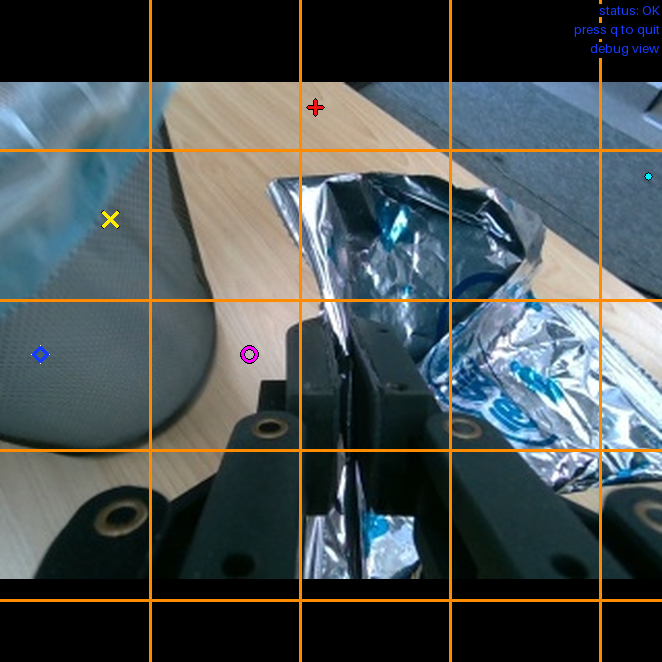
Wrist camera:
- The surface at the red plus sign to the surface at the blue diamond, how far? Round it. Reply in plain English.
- distance from the surface at the red plus sign to the surface at the blue diamond is roughly 44 centimetres
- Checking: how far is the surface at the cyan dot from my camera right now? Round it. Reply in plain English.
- The camera sees the surface at the cyan dot at a depth of 134 centimetres.
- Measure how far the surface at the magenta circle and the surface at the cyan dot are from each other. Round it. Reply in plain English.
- A string stretched from the surface at the magenta circle to the surface at the cyan dot would measure 144 centimetres.
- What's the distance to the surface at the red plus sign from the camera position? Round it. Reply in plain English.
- Looking through the camera, the surface at the red plus sign is about 53 centimetres away.
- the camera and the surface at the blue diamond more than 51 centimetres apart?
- no
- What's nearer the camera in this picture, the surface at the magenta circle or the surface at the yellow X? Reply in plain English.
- For the surface at the magenta circle versus the surface at the yellow X, closer to the camera is the surface at the yellow X.
